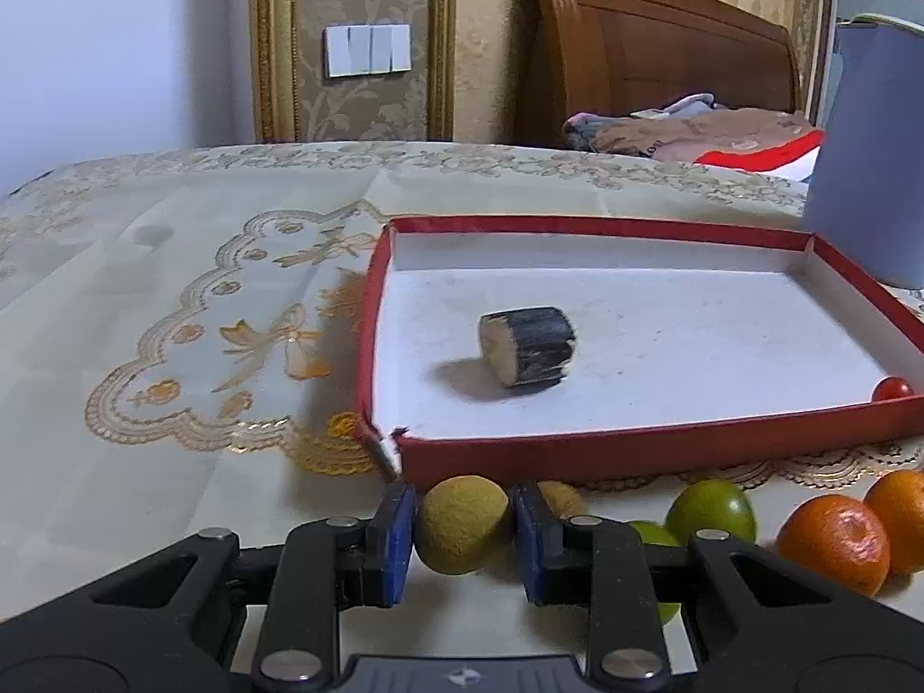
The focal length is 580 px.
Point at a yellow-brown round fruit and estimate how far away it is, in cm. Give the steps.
Position in the image: (460, 524)
Opposite edges: (460, 574), (464, 475)
Size in the image = sqrt((464 - 460)^2 + (574 - 475)^2) = 99 px
Actual size ≈ 2.5 cm
Distance = focal length * actual size / size in the image = 580 * 2.5 / 99 = 14.6 cm
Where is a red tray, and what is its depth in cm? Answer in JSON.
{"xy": [623, 451], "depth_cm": 20.1}
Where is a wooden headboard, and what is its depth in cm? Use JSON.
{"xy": [654, 48], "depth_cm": 135.9}
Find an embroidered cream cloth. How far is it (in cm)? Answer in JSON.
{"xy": [79, 344], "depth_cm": 28.1}
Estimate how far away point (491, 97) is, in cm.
119.6
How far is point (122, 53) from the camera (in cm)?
70.6
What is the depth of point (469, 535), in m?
0.13
